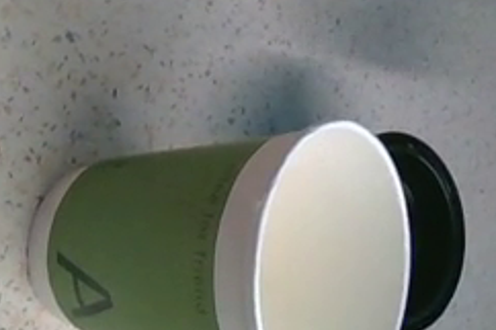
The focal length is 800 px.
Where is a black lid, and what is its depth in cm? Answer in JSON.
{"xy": [433, 205], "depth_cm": 38.5}
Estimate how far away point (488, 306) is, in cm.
62.4
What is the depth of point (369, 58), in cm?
48.0
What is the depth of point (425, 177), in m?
0.380
